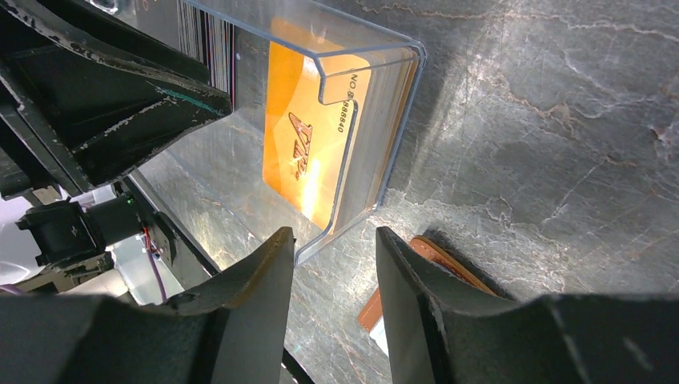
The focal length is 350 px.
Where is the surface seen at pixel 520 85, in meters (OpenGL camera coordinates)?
(0.065, 0.038, -0.122)

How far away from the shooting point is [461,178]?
5.94 inches

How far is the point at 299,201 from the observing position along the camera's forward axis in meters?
0.18

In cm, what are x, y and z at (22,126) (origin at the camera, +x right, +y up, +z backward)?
(-11.7, 2.5, -12.7)

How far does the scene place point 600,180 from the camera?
0.12 metres

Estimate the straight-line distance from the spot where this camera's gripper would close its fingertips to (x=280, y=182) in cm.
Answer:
5.0

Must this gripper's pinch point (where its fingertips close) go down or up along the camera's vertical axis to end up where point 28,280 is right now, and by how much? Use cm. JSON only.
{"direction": "down", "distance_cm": 8.5}

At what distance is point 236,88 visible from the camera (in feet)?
0.80

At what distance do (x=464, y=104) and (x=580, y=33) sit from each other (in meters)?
0.04

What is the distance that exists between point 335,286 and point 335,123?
14.5 centimetres

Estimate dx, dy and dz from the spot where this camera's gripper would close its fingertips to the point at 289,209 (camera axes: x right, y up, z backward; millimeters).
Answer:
(-34, 6, -105)

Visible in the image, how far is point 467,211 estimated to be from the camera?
15.5 centimetres

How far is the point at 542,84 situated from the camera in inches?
4.61

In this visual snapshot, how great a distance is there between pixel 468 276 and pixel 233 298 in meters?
0.12

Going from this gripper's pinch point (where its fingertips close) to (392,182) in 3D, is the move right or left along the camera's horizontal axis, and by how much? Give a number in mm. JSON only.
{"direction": "right", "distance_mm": 29}

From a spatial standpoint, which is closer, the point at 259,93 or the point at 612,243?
the point at 612,243

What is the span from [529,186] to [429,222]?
5.1 cm

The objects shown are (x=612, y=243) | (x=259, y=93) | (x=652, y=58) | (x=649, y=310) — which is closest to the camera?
(x=649, y=310)

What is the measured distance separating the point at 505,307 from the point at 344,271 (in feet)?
0.58

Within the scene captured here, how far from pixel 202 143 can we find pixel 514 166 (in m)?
0.27

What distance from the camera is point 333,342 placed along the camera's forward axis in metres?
0.28

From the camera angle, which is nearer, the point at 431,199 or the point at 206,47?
the point at 431,199

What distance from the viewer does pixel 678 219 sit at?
10.6 cm

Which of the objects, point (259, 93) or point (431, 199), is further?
point (259, 93)

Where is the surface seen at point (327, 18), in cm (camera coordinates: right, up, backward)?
(-0.5, 8.5, -16.8)

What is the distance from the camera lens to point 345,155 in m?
0.14

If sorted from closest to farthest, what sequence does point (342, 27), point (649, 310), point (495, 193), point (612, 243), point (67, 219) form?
1. point (649, 310)
2. point (612, 243)
3. point (495, 193)
4. point (342, 27)
5. point (67, 219)
